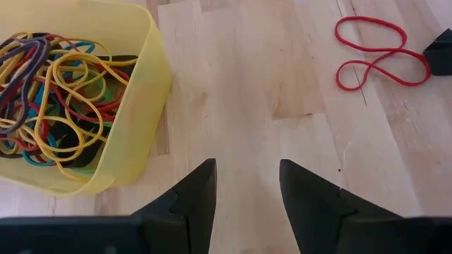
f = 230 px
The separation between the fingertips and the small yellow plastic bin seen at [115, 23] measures 14.6 centimetres.
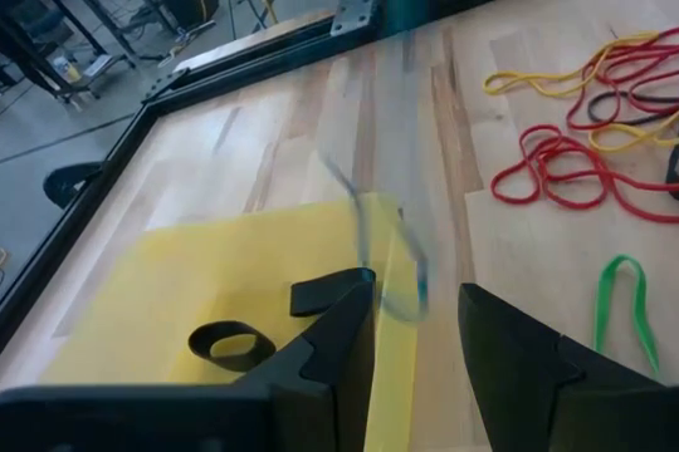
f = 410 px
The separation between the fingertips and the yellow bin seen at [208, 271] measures 21.4 centimetres.
